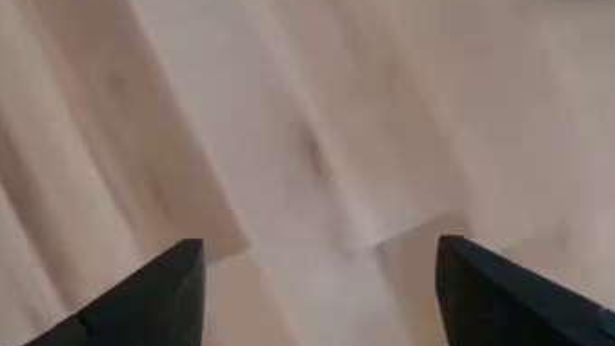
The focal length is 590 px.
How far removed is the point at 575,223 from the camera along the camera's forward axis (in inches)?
9.09

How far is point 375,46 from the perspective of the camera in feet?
0.743

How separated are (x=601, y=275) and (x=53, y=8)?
0.242 metres

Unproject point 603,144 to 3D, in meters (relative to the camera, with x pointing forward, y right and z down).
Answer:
(0.226, 0.110, -0.011)

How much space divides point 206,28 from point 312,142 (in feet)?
0.202

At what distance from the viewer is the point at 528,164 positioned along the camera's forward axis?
22.9cm

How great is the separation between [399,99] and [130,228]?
0.123 metres

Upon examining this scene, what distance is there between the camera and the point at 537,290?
0.084 m

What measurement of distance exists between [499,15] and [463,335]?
0.521 feet

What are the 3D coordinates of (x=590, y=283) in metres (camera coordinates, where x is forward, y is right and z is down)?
(0.234, 0.109, 0.042)

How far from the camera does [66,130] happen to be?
24.1 cm

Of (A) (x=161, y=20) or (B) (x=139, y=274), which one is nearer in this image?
(B) (x=139, y=274)

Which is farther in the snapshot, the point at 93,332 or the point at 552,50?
the point at 552,50

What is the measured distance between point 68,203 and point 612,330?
22.2cm

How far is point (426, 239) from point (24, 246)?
17.1cm

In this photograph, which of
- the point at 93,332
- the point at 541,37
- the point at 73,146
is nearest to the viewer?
the point at 93,332

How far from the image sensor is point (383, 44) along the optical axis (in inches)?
8.90

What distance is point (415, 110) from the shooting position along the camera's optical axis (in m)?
0.229

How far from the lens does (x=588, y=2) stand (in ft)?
0.717

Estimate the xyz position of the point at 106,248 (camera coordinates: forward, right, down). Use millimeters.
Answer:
(248, -86, 32)

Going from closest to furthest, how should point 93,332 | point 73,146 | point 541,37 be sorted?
point 93,332 < point 541,37 < point 73,146

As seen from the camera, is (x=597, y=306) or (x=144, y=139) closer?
(x=597, y=306)

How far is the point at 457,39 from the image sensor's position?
0.224 meters
